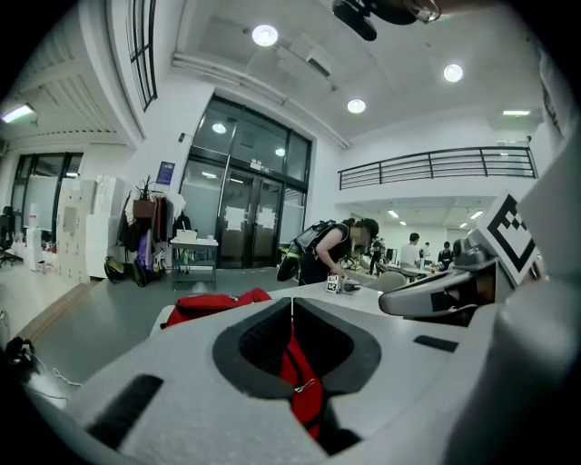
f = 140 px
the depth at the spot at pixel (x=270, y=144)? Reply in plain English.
In camera coordinates, the spot at pixel (x=270, y=144) has a depth of 359.2cm.
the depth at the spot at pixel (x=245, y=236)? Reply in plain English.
In camera coordinates, the spot at pixel (x=245, y=236) has a depth of 331.9cm.
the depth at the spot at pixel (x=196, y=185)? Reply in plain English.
In camera coordinates, the spot at pixel (x=196, y=185) has a depth of 256.4cm.
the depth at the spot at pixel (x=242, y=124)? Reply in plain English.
In camera coordinates, the spot at pixel (x=242, y=124) has a depth of 304.0cm.
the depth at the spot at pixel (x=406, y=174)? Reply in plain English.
In camera coordinates, the spot at pixel (x=406, y=174) has a depth of 297.6cm.
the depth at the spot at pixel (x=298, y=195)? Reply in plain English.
In camera coordinates, the spot at pixel (x=298, y=195) has a depth of 430.4cm.
